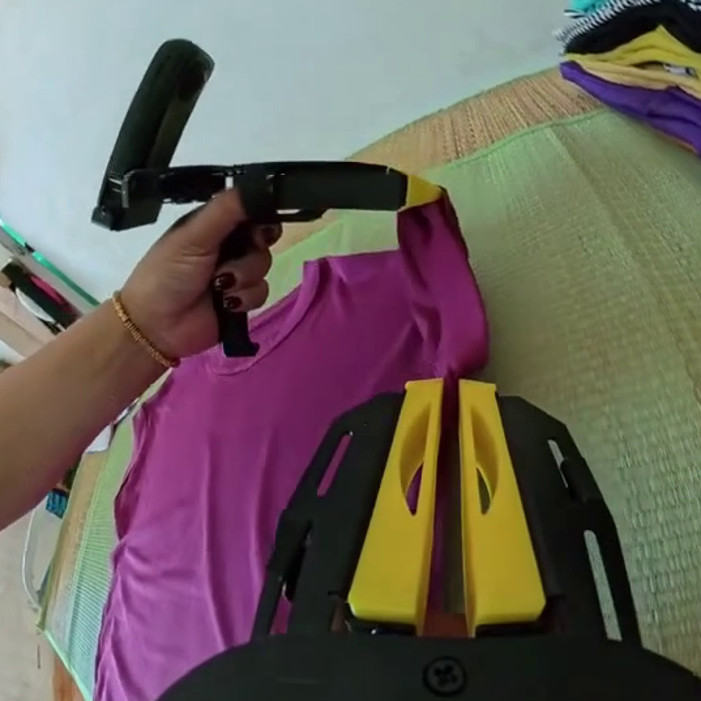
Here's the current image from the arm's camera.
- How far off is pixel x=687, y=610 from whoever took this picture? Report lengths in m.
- 0.087 m
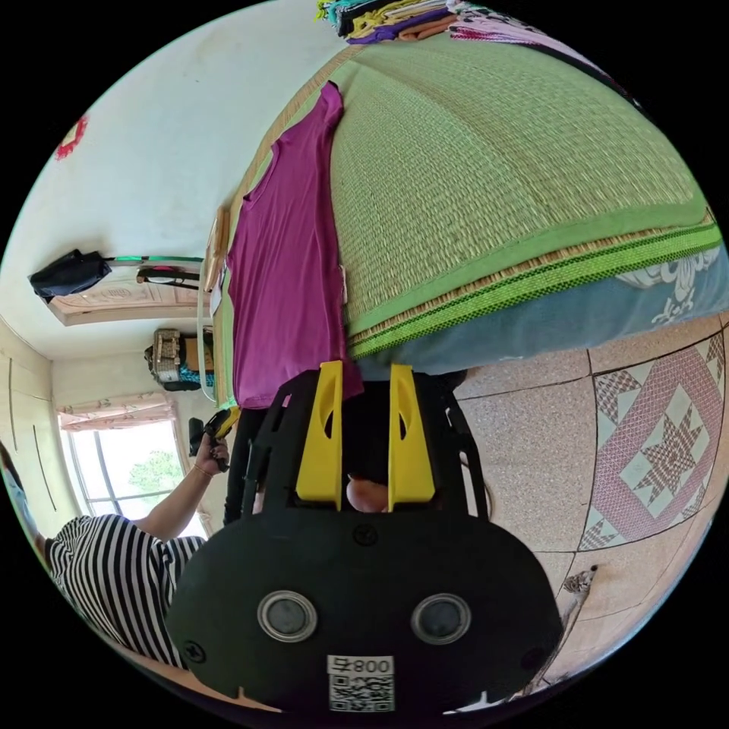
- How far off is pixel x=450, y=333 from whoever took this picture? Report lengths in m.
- 0.150 m
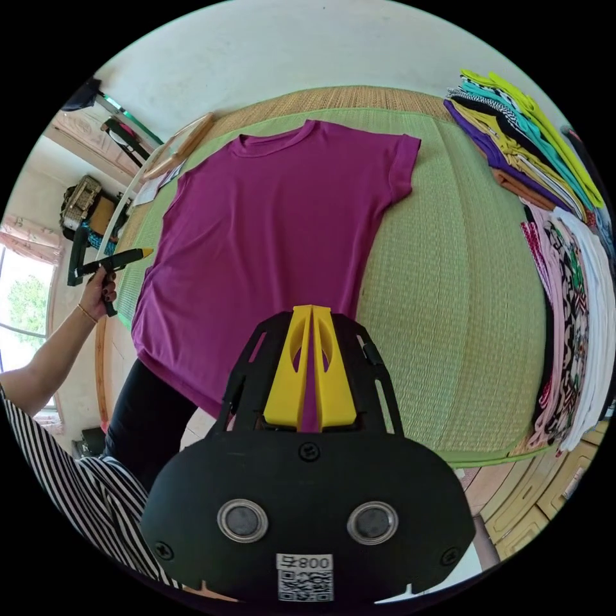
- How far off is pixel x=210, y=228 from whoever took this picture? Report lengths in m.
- 0.361 m
